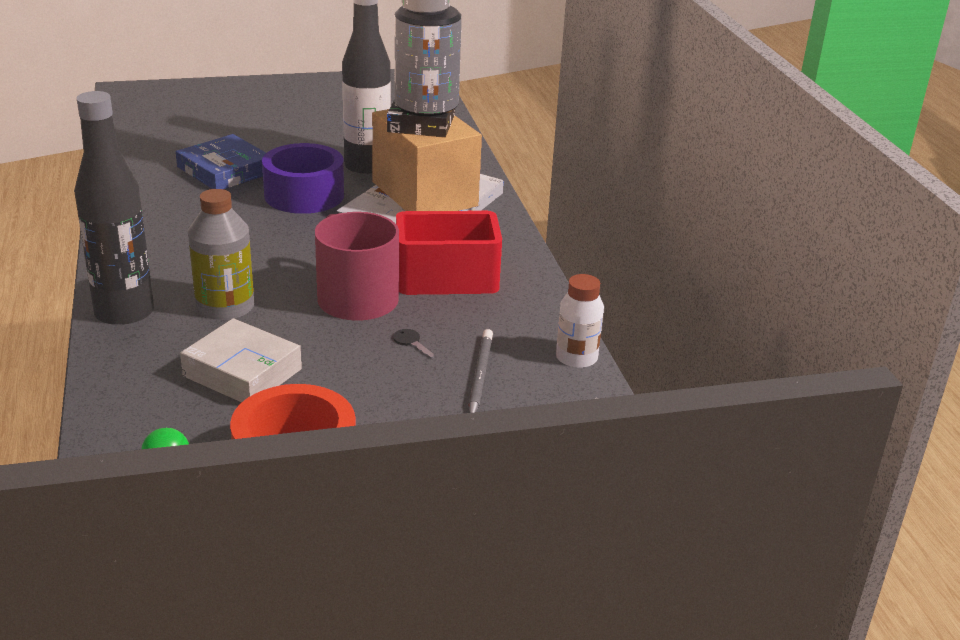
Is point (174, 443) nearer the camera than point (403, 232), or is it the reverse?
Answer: point (174, 443)
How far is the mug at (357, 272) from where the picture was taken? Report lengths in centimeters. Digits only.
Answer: 116.5
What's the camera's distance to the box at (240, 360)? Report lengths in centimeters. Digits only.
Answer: 107.7
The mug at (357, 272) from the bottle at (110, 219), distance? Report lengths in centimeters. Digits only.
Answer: 24.2
